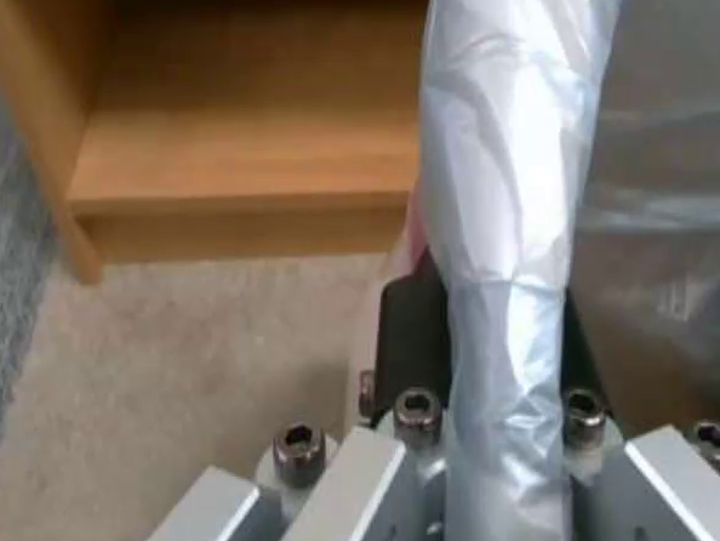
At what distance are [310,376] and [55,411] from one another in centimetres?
17.8

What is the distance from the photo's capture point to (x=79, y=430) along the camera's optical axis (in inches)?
17.05

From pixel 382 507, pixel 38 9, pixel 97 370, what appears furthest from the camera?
pixel 97 370

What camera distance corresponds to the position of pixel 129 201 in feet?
1.46

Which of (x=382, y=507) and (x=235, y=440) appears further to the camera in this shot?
(x=235, y=440)

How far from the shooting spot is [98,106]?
487mm

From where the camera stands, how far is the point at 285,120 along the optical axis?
0.49 metres

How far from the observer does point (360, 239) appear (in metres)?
0.49

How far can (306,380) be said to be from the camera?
1.483 ft

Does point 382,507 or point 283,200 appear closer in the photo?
point 382,507

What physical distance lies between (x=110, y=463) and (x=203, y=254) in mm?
138

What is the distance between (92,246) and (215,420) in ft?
0.48

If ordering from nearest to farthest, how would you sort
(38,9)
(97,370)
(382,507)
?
(382,507) → (38,9) → (97,370)

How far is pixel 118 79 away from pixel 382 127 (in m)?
0.22

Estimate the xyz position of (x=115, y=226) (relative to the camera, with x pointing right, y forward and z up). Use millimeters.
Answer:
(-185, 471, 26)

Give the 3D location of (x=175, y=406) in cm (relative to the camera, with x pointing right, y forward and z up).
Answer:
(-13.1, 44.1, -7.3)

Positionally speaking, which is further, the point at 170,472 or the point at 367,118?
the point at 367,118

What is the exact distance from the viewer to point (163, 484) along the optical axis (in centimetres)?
41.5

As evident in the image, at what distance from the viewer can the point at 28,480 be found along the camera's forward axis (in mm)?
416

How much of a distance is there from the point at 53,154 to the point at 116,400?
13.5 cm

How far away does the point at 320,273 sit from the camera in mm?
497

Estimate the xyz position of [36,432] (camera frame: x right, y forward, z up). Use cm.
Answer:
(-22.1, 43.3, -8.3)

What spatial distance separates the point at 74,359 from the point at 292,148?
198mm
